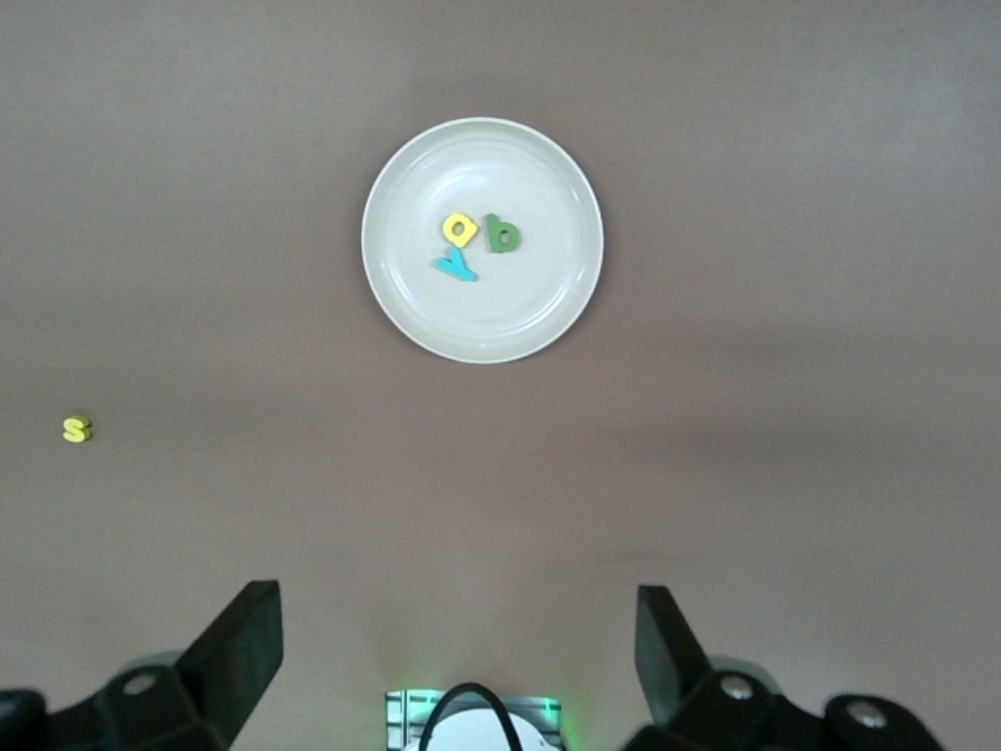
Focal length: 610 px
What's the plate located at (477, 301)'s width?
197 millimetres
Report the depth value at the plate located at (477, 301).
530 millimetres
